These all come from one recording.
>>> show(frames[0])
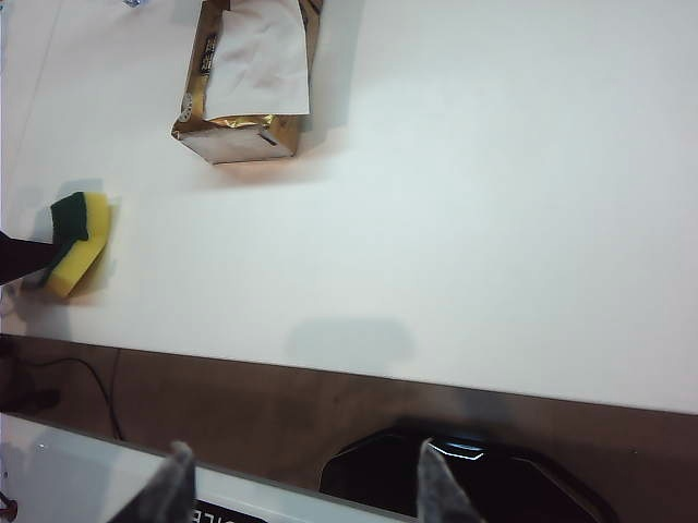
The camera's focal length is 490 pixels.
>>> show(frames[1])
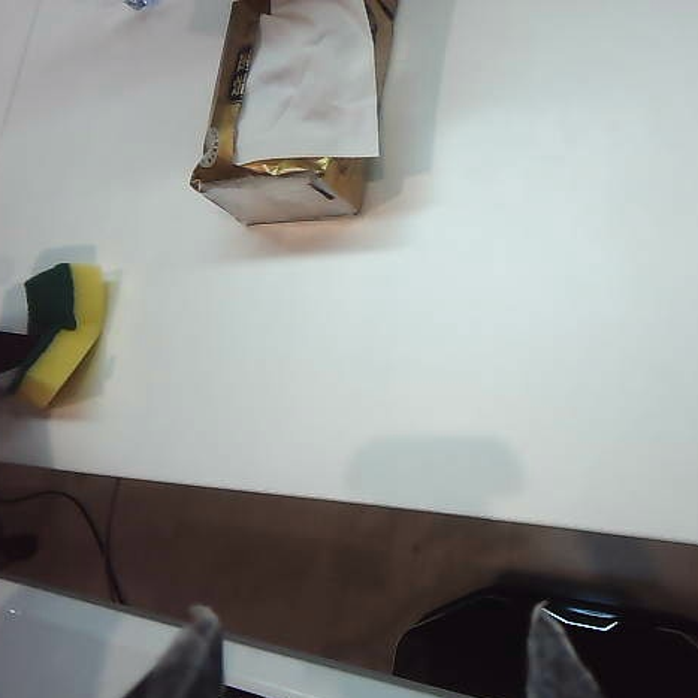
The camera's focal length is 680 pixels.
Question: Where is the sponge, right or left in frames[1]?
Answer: Left.

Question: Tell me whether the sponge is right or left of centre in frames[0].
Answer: Left.

